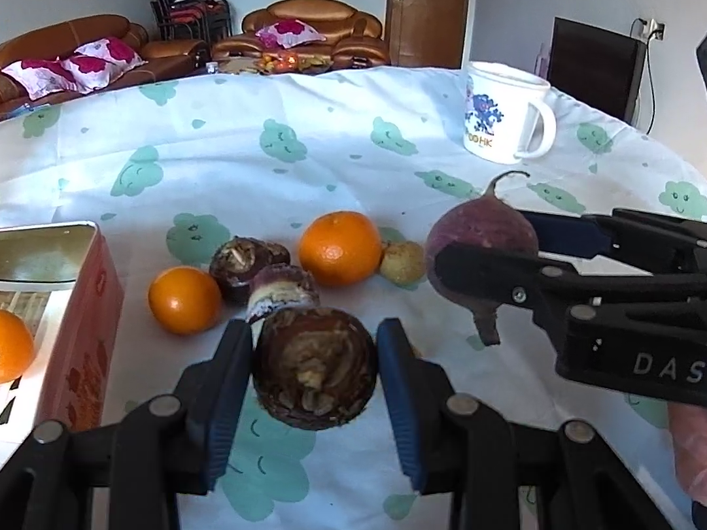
The mug at x=505, y=99 is the target; the vertical direction the orange at x=341, y=249 needs to travel in the image is up.
With the camera unmoved, the horizontal direction the mug at x=505, y=99 must move in to be centred is left.
Carrying the mug at x=505, y=99 to the orange at x=341, y=249 means a horizontal move to the left in the frame.
Relative to the mug at x=505, y=99, the orange at x=341, y=249 in camera depth is closer.
